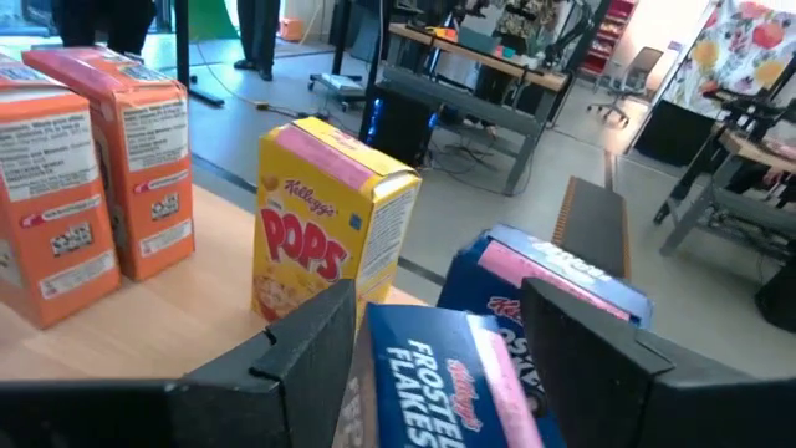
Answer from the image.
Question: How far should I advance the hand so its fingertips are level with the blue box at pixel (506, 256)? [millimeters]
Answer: 42 mm.

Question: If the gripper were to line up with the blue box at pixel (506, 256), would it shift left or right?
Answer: Right.

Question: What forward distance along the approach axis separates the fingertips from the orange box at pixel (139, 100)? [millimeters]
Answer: 113 mm.

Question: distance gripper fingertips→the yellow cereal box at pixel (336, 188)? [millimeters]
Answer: 91 mm.

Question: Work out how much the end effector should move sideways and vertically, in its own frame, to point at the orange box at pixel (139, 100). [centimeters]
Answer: Left: 14.4 cm / up: 4.4 cm.

